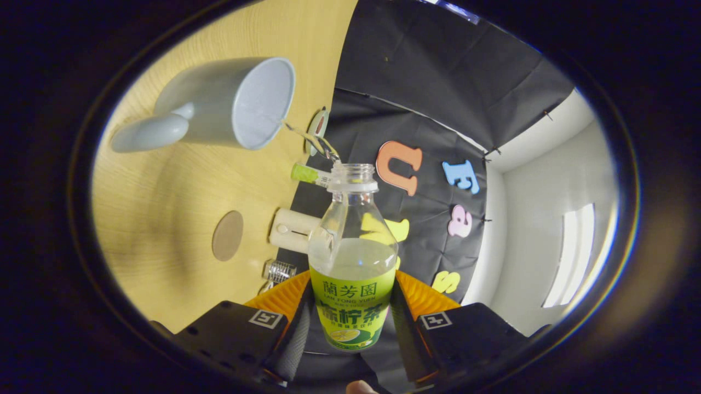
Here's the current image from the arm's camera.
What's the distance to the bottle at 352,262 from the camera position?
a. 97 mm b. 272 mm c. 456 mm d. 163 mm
a.
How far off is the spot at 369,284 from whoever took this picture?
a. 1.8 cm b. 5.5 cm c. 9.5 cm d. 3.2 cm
c.
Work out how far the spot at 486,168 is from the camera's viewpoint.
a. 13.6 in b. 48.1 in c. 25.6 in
b.
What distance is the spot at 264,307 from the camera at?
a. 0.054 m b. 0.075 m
b.
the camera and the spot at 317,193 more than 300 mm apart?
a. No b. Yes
b.
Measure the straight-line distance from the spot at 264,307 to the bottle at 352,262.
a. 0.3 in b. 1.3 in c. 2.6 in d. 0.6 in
c.
